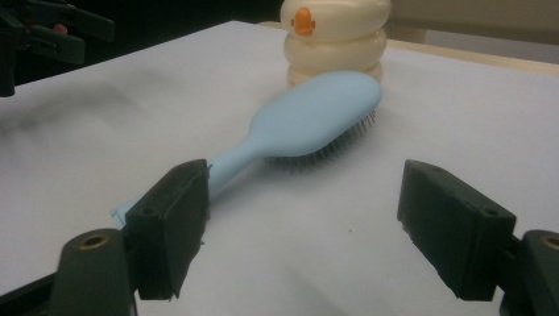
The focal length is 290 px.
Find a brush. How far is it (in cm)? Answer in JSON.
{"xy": [315, 117], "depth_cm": 21.1}
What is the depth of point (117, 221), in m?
0.192
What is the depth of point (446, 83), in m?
0.307
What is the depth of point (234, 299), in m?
0.148
